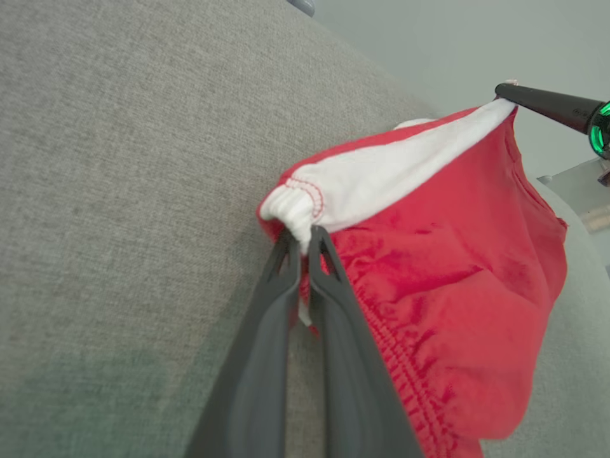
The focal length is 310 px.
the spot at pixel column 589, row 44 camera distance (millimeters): 582
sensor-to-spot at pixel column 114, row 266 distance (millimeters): 98
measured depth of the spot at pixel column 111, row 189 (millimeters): 105
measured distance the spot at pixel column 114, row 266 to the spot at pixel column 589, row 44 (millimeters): 867
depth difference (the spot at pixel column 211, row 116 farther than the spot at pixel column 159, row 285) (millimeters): 35
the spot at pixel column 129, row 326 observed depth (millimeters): 95
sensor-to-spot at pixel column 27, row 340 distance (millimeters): 81
